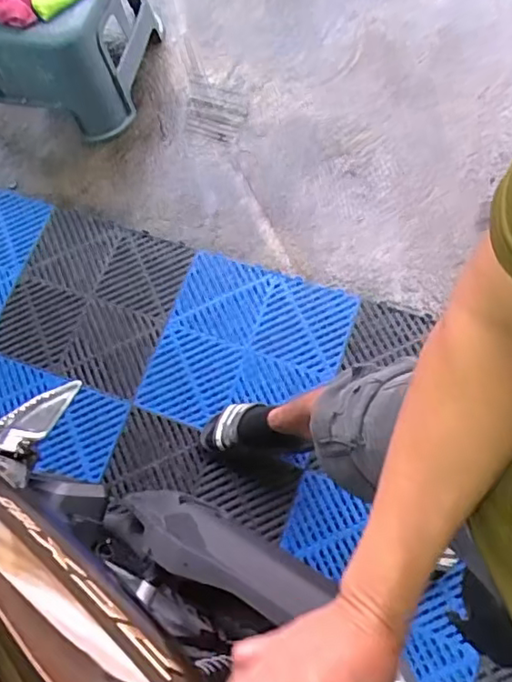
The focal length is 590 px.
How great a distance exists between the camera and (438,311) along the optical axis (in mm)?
1356

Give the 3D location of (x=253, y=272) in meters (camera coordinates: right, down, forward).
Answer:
(-0.007, -0.165, 1.398)

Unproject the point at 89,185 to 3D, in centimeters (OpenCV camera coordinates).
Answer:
(-41.3, -38.8, 142.2)

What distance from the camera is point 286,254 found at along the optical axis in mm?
1417

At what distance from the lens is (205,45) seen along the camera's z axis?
1550 millimetres

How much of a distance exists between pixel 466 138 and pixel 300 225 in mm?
485

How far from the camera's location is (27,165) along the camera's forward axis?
1400 mm

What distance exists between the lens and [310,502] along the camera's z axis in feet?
4.084

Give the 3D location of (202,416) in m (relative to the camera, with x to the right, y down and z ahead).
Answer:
(-0.119, 0.163, 1.300)

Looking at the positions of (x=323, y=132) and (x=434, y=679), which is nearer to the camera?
(x=434, y=679)

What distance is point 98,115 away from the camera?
56.04 inches

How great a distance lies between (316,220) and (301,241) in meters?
0.069

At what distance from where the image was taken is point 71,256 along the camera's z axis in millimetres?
1394

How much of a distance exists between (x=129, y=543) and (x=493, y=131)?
1.251 m

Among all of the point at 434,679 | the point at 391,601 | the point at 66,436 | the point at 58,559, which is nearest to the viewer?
the point at 391,601

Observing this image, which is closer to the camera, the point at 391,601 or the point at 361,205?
the point at 391,601

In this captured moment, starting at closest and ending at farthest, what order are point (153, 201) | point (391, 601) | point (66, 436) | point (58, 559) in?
point (391, 601) < point (58, 559) < point (66, 436) < point (153, 201)

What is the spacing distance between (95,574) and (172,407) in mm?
816

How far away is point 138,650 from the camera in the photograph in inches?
17.38

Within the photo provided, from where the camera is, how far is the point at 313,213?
1.445 metres

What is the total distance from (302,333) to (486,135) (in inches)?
27.16

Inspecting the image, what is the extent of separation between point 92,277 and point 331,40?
2.937ft

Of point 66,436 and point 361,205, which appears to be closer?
point 66,436
